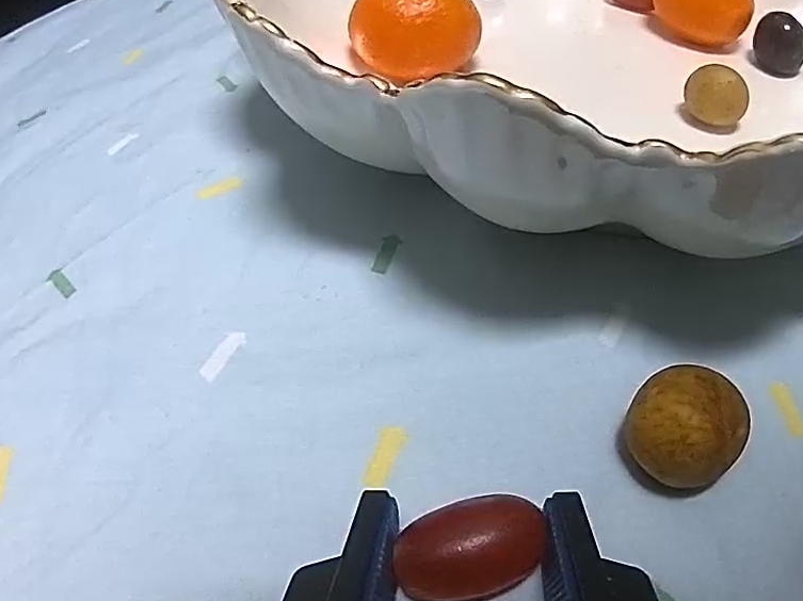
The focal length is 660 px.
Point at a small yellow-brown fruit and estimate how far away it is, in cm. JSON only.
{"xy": [716, 94], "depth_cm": 19.8}
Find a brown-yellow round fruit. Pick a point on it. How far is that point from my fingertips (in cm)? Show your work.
Where the fingertips would meet: pixel (466, 514), depth: about 13.1 cm
Brown-yellow round fruit: pixel (687, 426), depth: about 12.2 cm
Ahead = object depth - fingertip depth = 12.2 - 13.1 = -0.9 cm
Right of the fingertips: about 4.3 cm
Down from the fingertips: about -1.9 cm
Total distance = sqrt(ahead^2 + right^2 + down^2) = sqrt((-0.9)^2 + 4.3^2 + (-1.9)^2) = 4.8 cm
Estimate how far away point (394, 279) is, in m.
0.169
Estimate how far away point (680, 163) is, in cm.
11.2
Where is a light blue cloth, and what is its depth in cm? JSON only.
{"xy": [50, 389], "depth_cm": 14.3}
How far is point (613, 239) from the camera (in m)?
0.181
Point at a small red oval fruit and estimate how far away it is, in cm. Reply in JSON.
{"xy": [468, 547], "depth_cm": 10.9}
